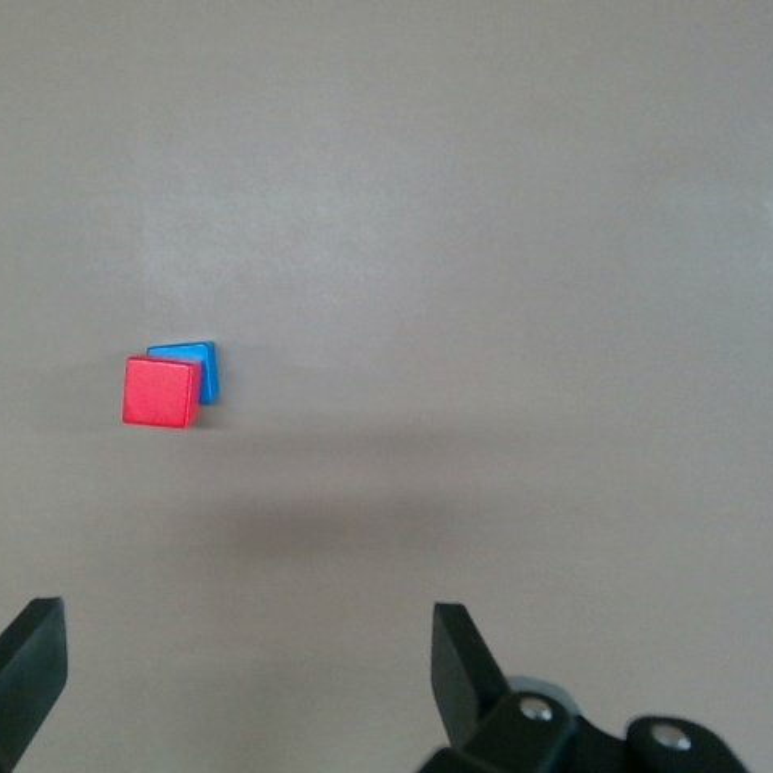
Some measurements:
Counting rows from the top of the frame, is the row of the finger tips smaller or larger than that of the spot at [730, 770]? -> smaller
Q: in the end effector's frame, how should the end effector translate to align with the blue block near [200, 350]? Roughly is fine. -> 63 mm to the left and 51 mm up
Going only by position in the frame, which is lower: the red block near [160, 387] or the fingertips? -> the fingertips
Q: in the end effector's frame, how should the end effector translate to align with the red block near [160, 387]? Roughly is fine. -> 85 mm to the left and 27 mm up
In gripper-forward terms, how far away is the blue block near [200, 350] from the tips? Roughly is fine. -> roughly 351 mm
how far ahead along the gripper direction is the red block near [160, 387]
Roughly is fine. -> roughly 297 mm
